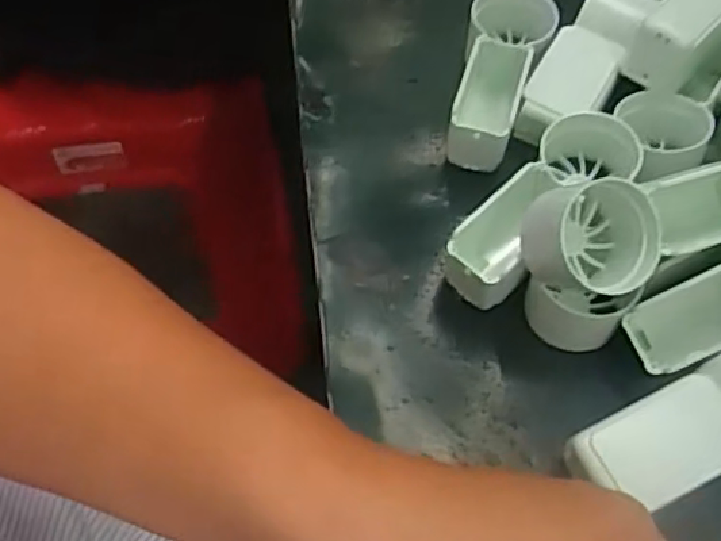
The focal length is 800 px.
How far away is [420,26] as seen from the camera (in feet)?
1.349

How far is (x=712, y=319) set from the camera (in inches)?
12.38

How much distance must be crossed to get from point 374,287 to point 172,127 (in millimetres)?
448

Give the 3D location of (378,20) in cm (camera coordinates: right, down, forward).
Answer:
(0.9, -12.8, 40.8)

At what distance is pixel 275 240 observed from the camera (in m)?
0.796

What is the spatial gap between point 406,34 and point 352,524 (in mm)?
277

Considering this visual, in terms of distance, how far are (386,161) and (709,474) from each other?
190 millimetres

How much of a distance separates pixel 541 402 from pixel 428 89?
0.162 metres

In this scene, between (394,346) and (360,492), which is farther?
(394,346)

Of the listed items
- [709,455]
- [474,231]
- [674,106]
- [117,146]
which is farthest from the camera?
[117,146]

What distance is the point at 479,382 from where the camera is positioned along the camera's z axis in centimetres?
30.8

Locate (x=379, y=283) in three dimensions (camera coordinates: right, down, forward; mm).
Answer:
(8, 5, 334)

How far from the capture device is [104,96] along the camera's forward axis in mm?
724

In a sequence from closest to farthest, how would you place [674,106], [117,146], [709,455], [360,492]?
[360,492] < [709,455] < [674,106] < [117,146]

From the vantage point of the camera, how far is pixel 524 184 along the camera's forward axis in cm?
32.4

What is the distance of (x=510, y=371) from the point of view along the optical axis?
347 millimetres

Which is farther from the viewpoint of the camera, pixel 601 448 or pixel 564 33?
pixel 564 33

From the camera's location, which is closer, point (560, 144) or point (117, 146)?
point (560, 144)

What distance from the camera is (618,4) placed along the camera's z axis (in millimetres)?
374

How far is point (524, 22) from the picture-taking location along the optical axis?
0.397 metres

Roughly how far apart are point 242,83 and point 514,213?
19.55 inches

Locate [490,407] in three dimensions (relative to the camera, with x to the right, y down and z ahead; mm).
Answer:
(50, 53, 307)

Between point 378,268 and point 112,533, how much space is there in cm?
20.1
